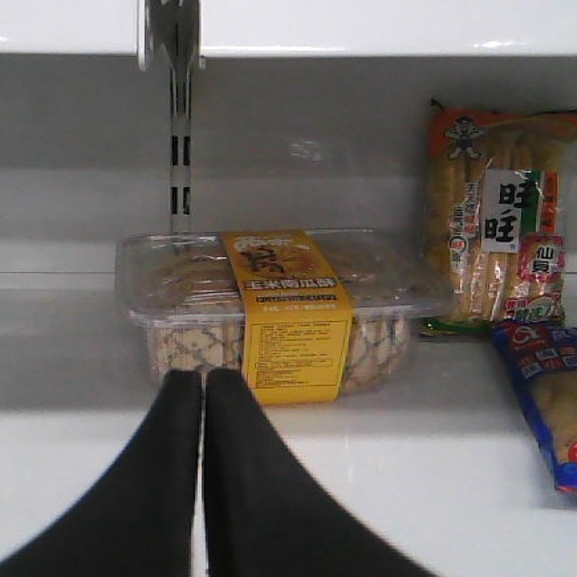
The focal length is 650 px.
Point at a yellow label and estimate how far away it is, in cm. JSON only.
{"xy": [299, 308], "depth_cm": 43.5}
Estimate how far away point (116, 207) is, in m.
0.630
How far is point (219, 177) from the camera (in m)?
0.620
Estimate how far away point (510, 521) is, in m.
0.386
